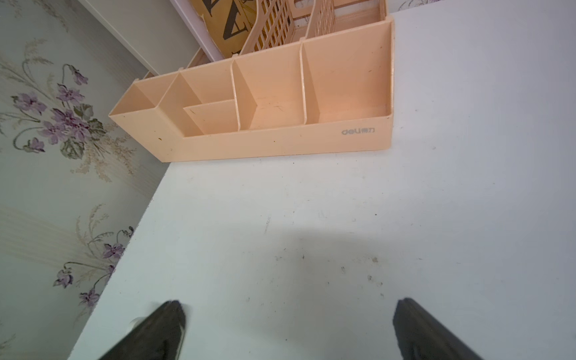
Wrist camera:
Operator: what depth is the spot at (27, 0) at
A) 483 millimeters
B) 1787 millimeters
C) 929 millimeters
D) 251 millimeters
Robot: D
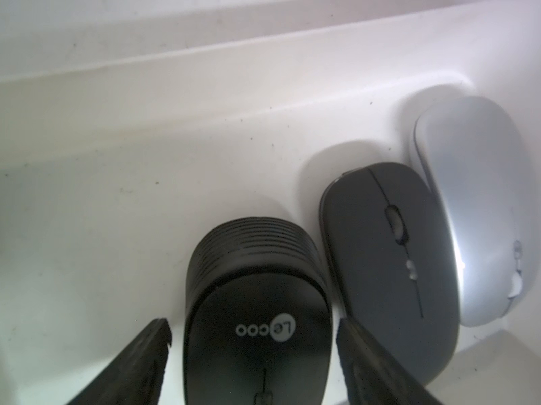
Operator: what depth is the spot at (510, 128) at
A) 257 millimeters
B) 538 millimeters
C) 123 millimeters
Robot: C
